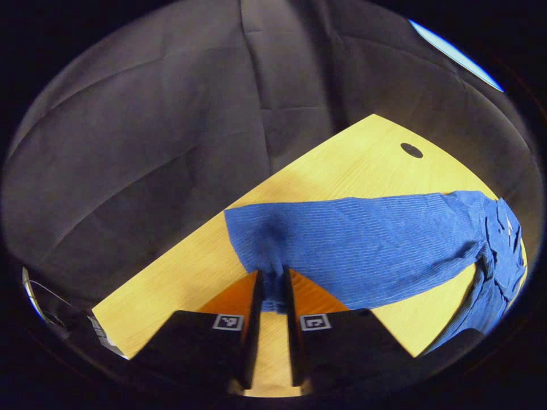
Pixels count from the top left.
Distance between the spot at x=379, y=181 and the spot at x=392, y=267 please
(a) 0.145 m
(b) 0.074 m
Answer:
a
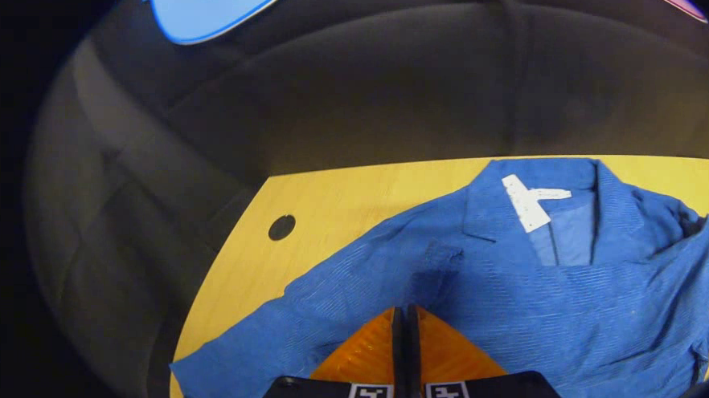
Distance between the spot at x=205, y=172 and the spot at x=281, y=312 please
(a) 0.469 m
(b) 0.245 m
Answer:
a
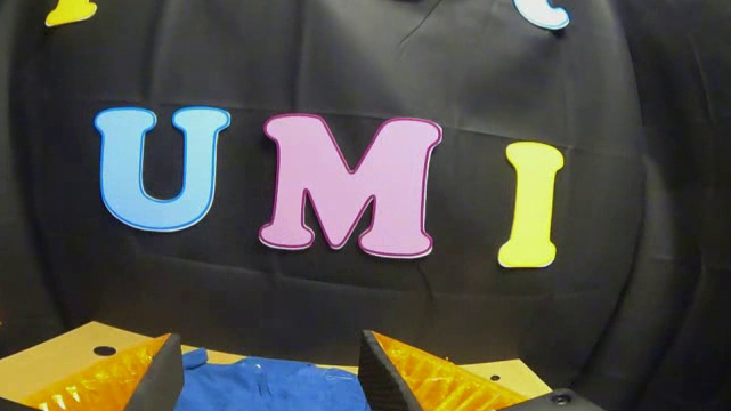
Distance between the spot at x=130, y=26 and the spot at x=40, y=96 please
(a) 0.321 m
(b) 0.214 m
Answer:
a
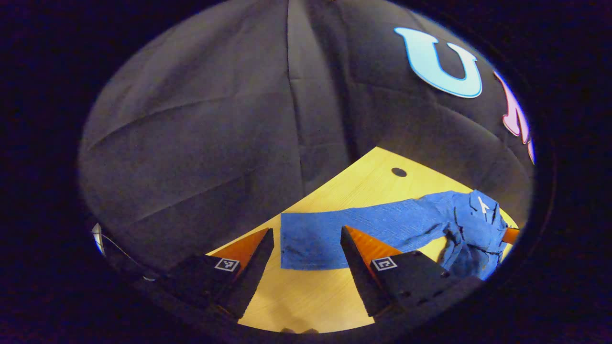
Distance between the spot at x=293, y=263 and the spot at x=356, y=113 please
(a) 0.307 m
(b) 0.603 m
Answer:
b
